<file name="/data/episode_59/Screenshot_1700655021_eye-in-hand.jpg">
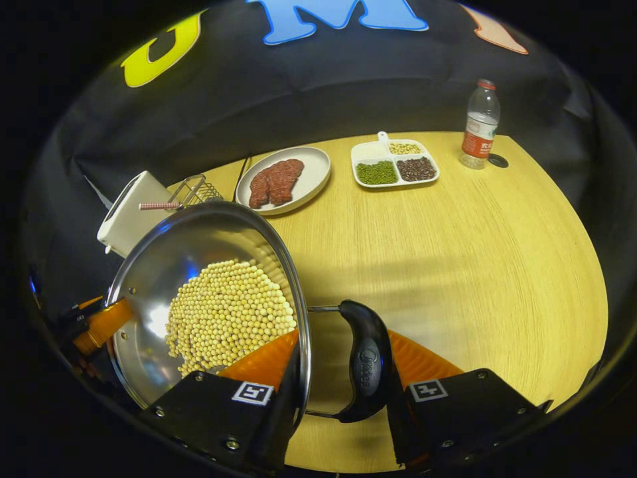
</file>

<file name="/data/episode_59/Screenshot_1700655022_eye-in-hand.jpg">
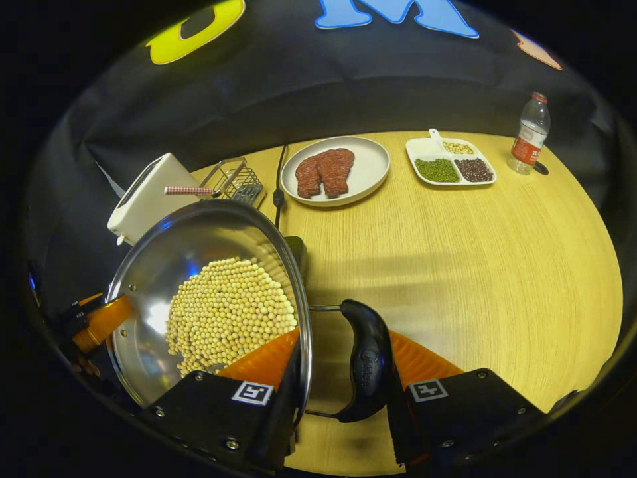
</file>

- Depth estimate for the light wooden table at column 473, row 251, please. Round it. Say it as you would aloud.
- twenty-three centimetres
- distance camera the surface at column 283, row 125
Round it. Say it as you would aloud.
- forty-five centimetres
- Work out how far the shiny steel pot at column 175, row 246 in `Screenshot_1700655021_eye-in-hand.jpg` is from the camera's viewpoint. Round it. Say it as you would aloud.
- twenty-one centimetres
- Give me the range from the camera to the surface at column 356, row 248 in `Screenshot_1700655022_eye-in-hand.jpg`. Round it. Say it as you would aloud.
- twenty-nine centimetres
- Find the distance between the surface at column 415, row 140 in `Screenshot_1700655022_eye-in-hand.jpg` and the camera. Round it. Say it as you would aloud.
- thirty-seven centimetres
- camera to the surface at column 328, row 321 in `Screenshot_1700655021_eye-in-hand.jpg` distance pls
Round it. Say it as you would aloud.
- twenty-four centimetres
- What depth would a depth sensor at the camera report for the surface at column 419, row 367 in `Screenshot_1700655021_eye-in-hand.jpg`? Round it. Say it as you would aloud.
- eight centimetres
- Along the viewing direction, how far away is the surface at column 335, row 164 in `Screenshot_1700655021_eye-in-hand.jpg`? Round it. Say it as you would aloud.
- forty-three centimetres
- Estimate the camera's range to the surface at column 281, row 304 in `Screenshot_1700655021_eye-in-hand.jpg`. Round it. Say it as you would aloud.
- eighteen centimetres
